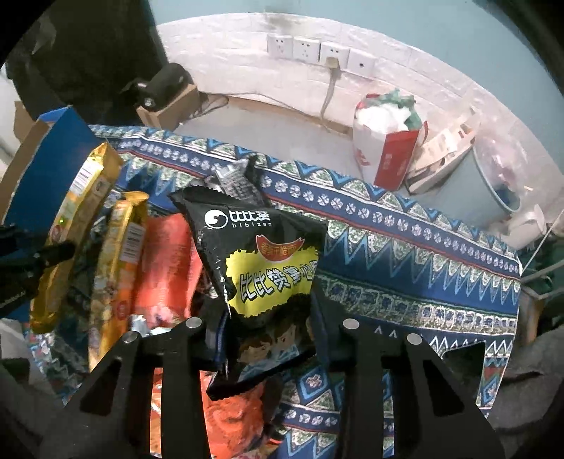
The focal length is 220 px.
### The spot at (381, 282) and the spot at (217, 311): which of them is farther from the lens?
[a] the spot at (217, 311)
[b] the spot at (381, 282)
b

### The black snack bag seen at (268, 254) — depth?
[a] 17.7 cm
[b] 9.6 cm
b

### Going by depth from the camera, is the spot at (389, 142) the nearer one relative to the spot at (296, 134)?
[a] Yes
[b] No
a

